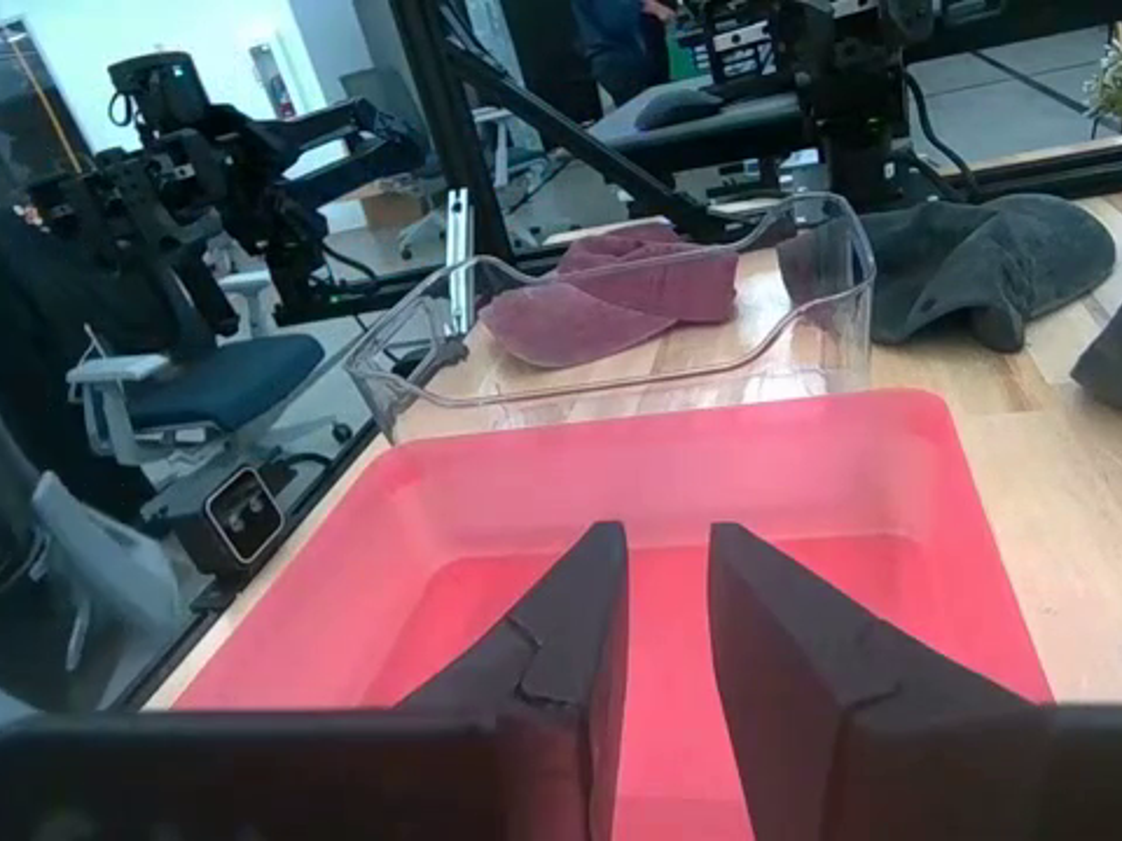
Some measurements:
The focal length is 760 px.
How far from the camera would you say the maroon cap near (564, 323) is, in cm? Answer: 58.4 cm
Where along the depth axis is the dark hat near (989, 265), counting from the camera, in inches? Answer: 17.9 in
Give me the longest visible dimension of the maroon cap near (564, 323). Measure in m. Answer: 0.197 m
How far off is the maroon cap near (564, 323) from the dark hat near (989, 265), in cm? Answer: 29.4 cm
